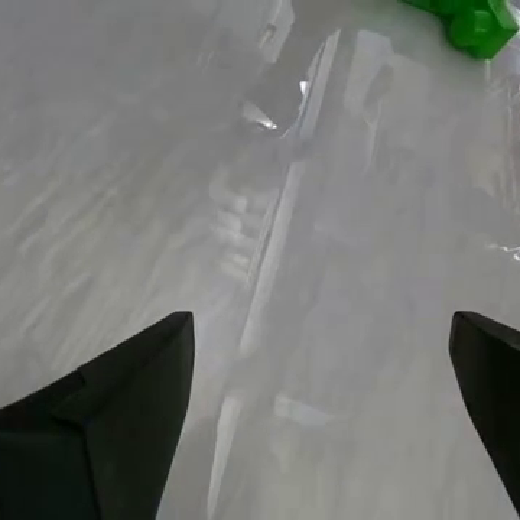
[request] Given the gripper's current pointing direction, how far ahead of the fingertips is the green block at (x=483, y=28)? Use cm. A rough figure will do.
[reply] 29 centimetres
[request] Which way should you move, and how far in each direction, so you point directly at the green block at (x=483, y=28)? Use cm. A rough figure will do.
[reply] Right: 14 centimetres / up: 10 centimetres
